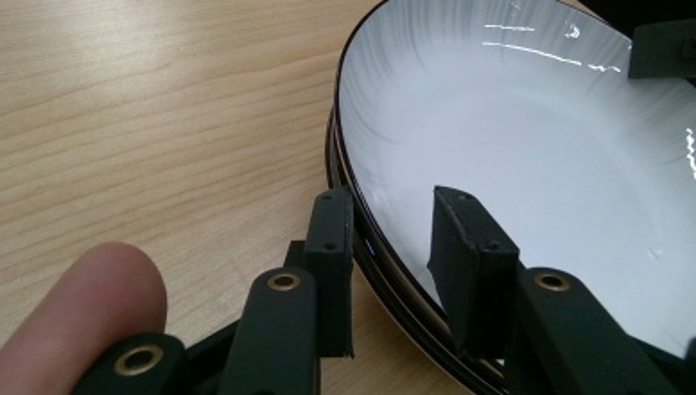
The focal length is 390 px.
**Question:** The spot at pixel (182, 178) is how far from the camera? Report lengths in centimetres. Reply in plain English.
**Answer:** Along the camera's viewing axis, the spot at pixel (182, 178) is 14.8 centimetres out.

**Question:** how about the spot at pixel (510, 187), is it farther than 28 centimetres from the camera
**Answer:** No.

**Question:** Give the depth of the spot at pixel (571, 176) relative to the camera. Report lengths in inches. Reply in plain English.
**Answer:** The spot at pixel (571, 176) appears at a camera distance of 7.0 inches.

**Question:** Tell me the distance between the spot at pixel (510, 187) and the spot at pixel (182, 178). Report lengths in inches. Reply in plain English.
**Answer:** The straight-line distance between the spot at pixel (510, 187) and the spot at pixel (182, 178) is 5.3 inches.

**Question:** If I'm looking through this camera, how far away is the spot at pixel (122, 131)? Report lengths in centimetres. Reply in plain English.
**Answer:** Measured from the camera, the spot at pixel (122, 131) is 15.4 centimetres away.

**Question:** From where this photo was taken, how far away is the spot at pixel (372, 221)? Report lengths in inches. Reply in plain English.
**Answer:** The spot at pixel (372, 221) sits 3.7 inches from the camera.

